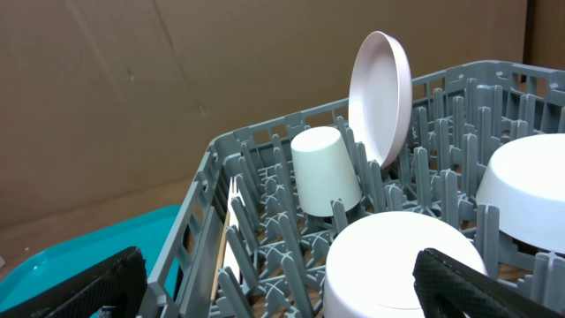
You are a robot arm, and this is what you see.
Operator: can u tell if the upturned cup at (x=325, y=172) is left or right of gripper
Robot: right
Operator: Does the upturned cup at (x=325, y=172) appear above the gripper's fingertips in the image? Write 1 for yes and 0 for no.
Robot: 1
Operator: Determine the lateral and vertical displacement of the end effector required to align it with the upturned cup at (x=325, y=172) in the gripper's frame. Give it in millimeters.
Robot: right 47 mm; down 69 mm
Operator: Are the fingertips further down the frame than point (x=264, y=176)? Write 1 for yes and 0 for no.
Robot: 1
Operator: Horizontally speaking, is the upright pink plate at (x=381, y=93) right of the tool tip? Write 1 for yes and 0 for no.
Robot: 1
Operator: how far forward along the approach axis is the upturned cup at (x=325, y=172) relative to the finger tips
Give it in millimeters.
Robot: 198 mm
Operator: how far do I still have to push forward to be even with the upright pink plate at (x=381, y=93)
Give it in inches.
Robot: 12.7 in
